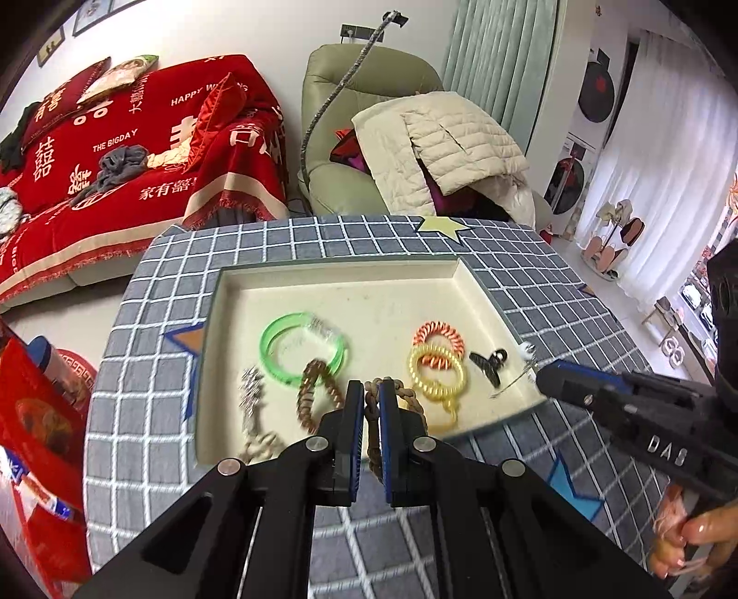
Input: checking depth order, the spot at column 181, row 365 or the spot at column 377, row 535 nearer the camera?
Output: the spot at column 377, row 535
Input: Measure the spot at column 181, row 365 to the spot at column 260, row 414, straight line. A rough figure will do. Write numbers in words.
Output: ten centimetres
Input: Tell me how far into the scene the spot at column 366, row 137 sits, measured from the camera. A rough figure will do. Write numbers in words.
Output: seventy-two centimetres
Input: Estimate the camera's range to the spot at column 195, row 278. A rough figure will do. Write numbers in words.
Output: thirty-one centimetres
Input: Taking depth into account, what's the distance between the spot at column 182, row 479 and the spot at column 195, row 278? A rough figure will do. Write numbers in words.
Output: twenty-four centimetres
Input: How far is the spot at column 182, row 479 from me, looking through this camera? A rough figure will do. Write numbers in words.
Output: fifteen centimetres
